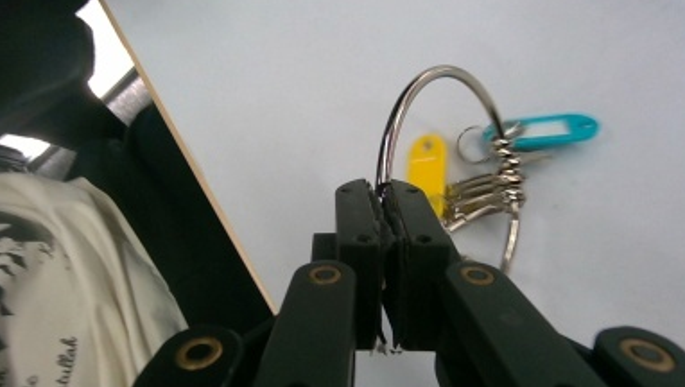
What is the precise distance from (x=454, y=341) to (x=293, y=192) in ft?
0.53

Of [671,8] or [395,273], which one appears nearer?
[395,273]

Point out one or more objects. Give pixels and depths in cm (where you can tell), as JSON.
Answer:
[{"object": "yellow tag", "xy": [427, 163], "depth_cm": 18.7}, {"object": "teal tag", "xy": [546, 129], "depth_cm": 18.4}, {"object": "large metal key ring", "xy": [409, 108]}]

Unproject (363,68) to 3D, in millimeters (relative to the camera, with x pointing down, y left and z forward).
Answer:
(-72, -12, 225)

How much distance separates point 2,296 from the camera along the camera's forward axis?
0.939 ft

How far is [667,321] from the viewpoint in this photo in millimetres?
156

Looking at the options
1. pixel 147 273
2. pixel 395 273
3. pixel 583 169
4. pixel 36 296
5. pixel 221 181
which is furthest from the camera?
pixel 147 273

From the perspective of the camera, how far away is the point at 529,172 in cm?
18.3

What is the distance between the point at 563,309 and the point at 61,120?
20.99 inches

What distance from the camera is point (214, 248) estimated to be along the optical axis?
1.081 ft

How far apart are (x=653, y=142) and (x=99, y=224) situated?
0.39m

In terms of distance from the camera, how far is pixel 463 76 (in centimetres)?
20.0

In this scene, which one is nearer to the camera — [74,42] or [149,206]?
[149,206]

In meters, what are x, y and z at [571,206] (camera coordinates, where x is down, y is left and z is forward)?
(0.006, -0.103, 0.175)

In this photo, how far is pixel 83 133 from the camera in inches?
19.15

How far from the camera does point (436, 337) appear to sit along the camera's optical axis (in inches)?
3.15

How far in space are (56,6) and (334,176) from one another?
0.40 meters

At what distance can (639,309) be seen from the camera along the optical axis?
0.524 feet
